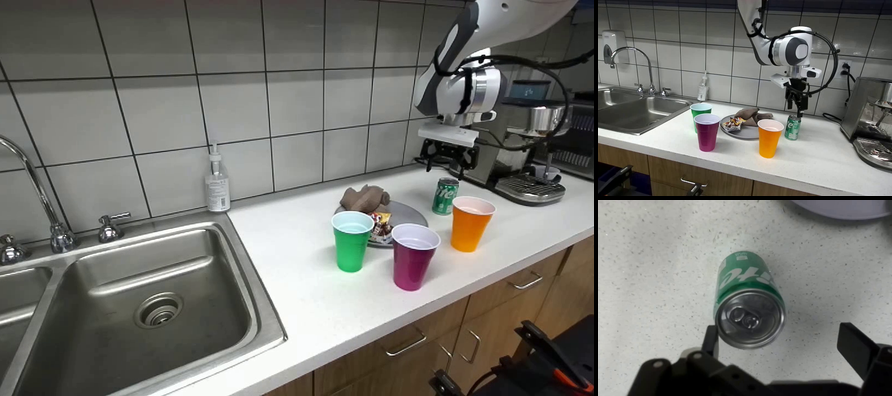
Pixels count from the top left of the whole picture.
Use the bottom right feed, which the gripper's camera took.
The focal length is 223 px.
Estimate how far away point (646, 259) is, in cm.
24.4
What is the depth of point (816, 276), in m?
0.267
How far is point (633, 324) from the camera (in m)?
0.283
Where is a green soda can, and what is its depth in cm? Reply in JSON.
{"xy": [750, 298], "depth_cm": 15.8}
